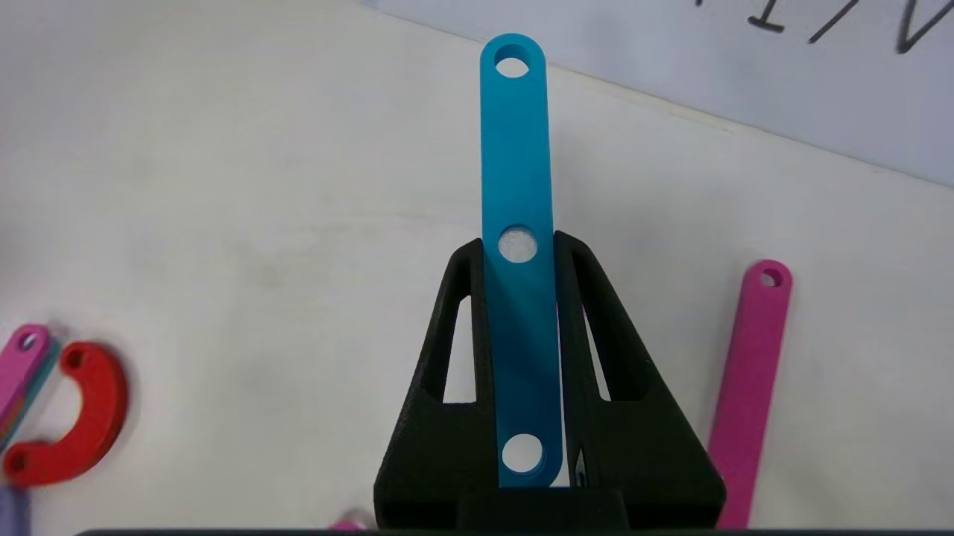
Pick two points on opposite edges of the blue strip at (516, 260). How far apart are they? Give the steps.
True span ~ 1.8 cm
Opposite edges: (484, 262), (553, 258)
Span in pixels = sqrt((553 - 484)**2 + (262 - 258)**2) = 69 px
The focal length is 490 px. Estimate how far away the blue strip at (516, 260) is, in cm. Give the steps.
Depth = focal length * true span / span in pixels = 490 * 1.8 / 69 = 12.8 cm
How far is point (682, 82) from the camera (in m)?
0.233
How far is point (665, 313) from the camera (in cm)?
21.4
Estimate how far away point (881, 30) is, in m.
0.195
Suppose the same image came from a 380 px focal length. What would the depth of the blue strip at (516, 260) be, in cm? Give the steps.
Depth = focal length * true span / span in pixels = 380 * 1.8 / 69 = 9.9 cm
